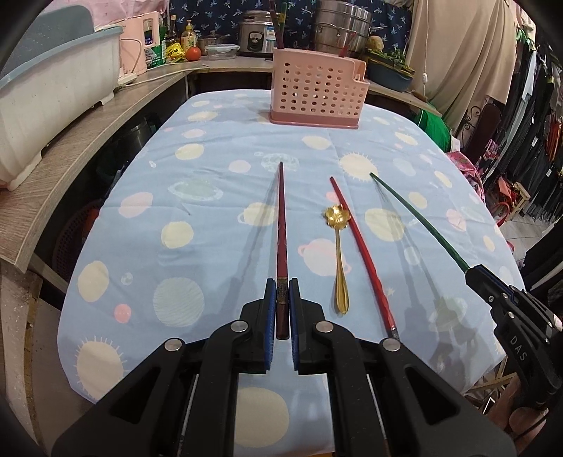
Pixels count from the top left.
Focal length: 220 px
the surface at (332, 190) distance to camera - 0.267 metres
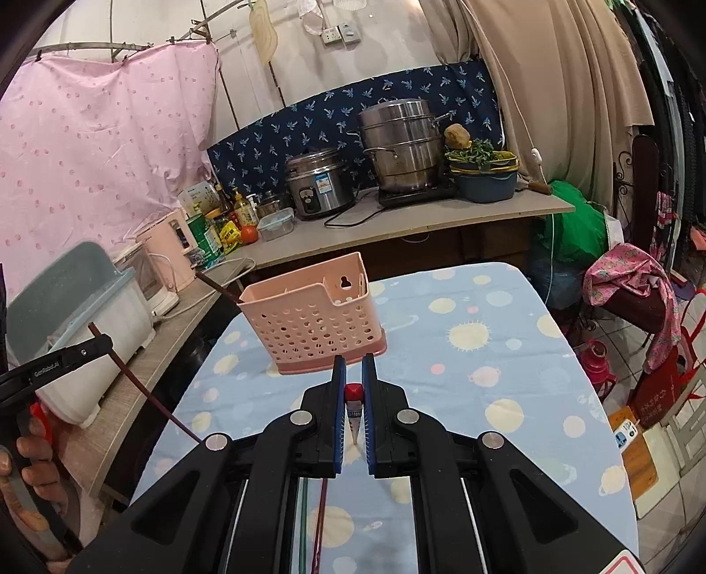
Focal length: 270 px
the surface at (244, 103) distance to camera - 1.103 metres
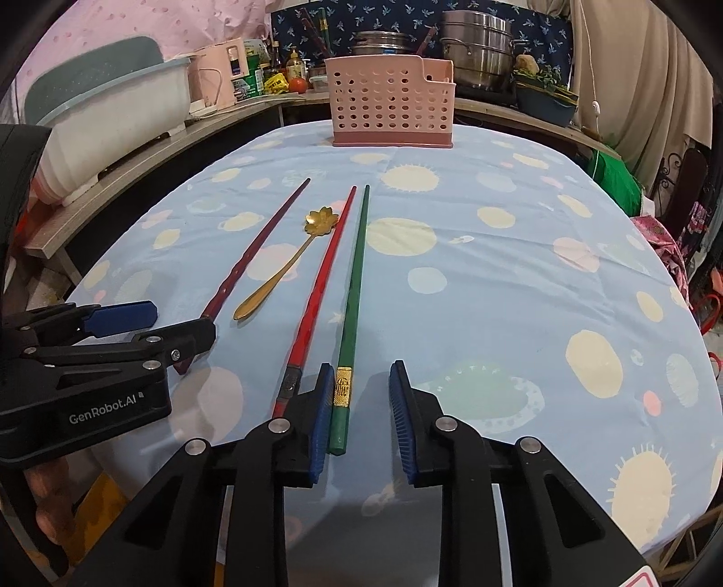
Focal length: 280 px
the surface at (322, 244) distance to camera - 0.204 metres
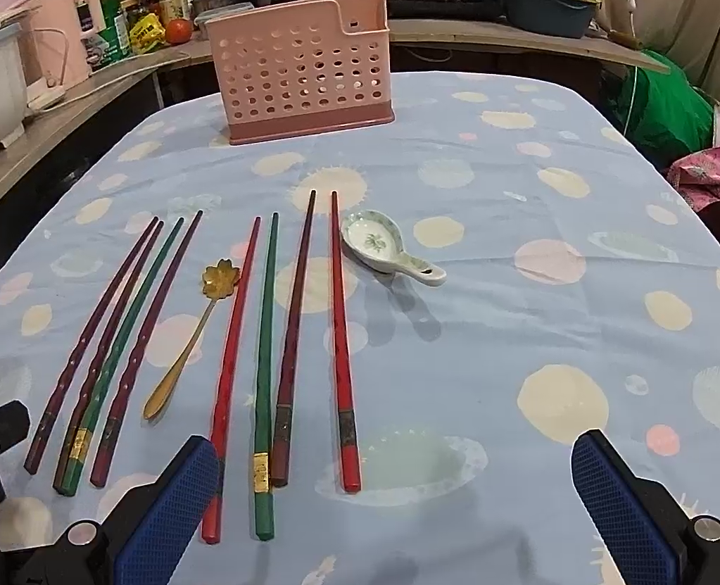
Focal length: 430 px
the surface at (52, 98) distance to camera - 0.587 metres
